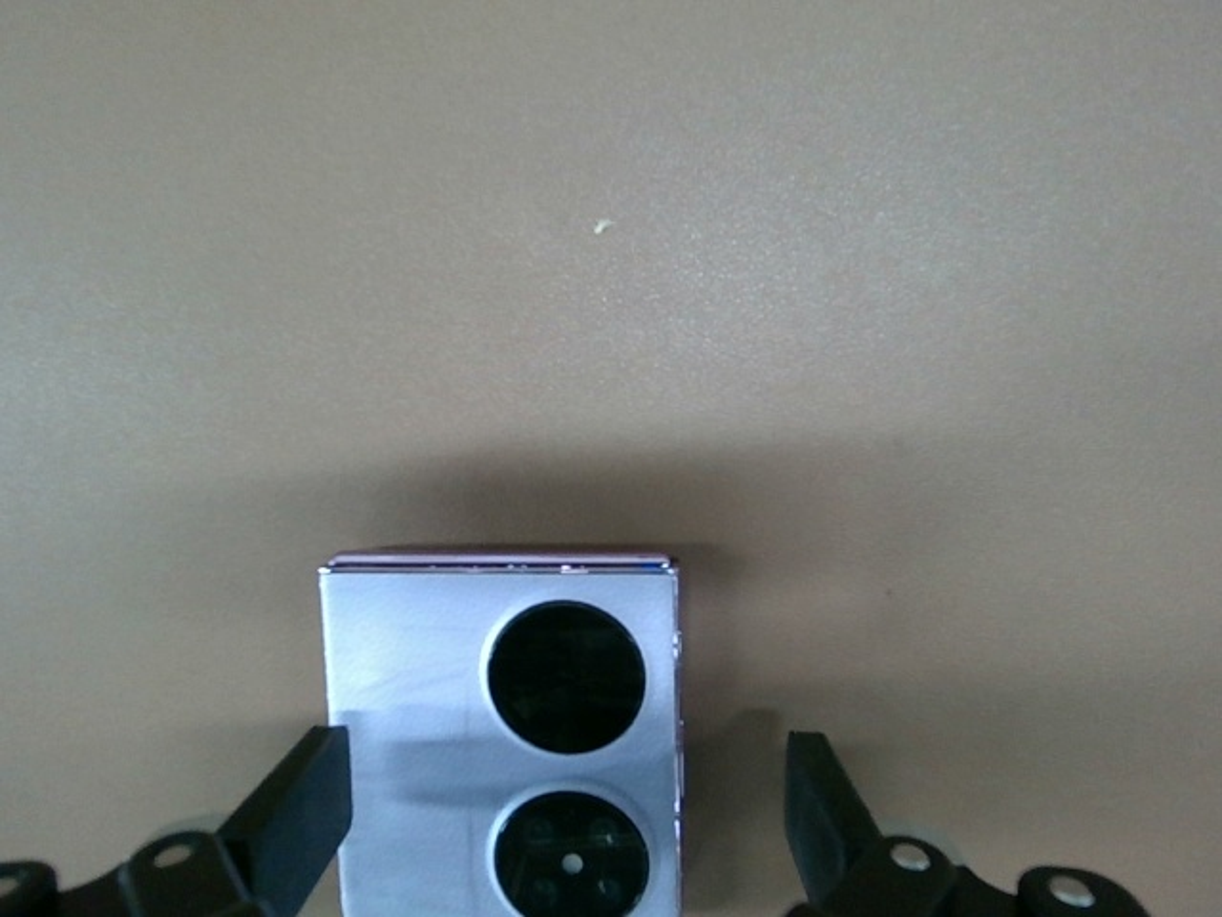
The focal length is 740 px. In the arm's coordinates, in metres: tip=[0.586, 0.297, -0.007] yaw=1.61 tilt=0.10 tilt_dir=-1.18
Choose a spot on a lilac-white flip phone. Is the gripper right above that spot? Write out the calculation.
Lilac-white flip phone: pixel (499, 736)
Going straight down, the gripper lands at: (570, 746)
Gap right in the picture: about -0.013 m
Gap up in the picture: about 0.009 m
Picture right, in the arm's axes = (cos(yaw), sin(yaw)) = (cos(1.61), sin(1.61)) = (-0.039, 0.999)
Picture up, in the arm's axes = (-sin(yaw), cos(yaw)) = (-0.999, -0.039)
Move = gap right * picture right + gap up * picture up = -0.013 * (-0.039, 0.999) + 0.009 * (-0.999, -0.039) = (-0.008, -0.013) m
New position = tip + move = (0.586, 0.297) + (-0.008, -0.013) = (0.578, 0.284) m
Distance to move = sqrt((-0.008)^2 + (-0.013)^2) = 0.015 m
Lined up (within 0.02 m)? 0.015 < 0.02, so yes
